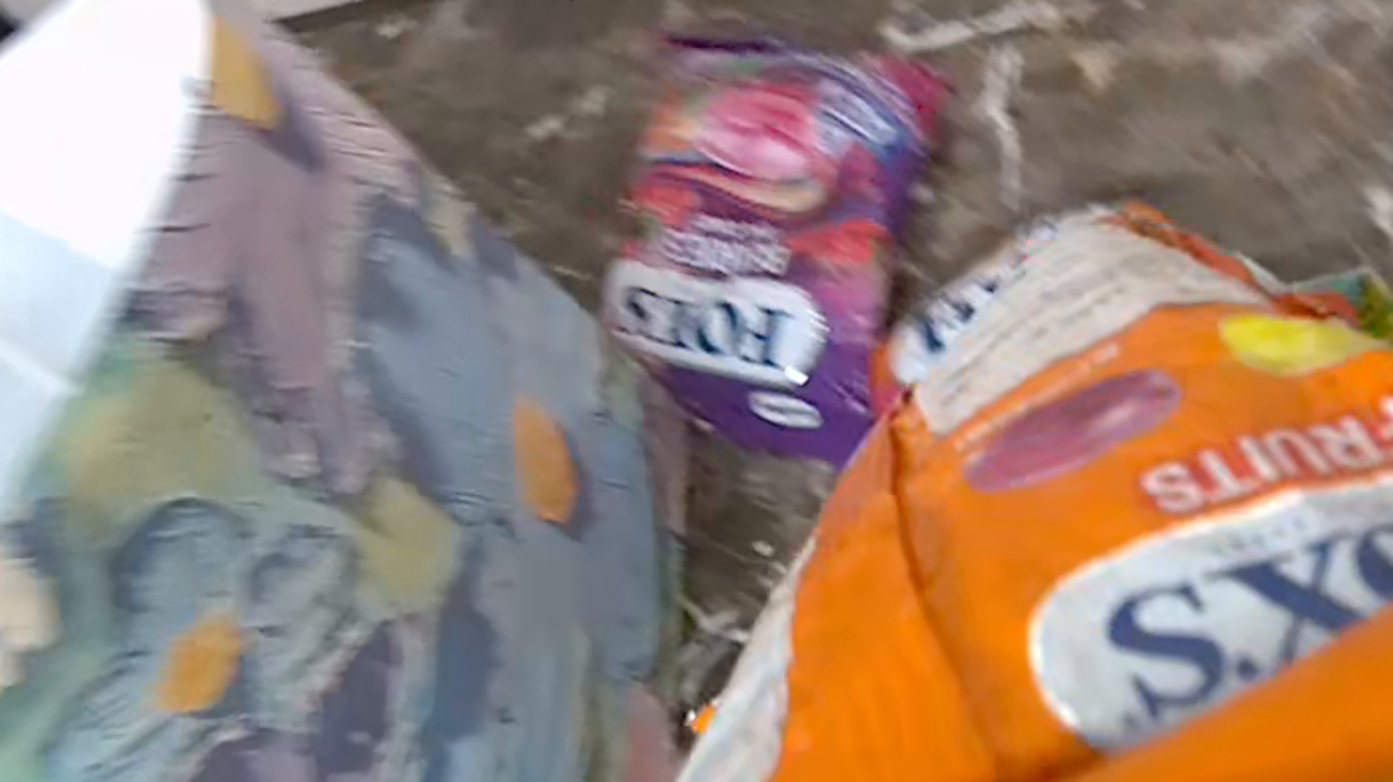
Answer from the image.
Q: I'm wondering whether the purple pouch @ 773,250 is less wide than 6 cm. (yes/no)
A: No
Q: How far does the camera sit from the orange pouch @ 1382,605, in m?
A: Estimated at 0.086 m.
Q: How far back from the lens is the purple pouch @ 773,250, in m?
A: Its depth is about 0.493 m.
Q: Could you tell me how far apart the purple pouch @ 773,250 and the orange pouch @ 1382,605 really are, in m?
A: 0.408 m or so.
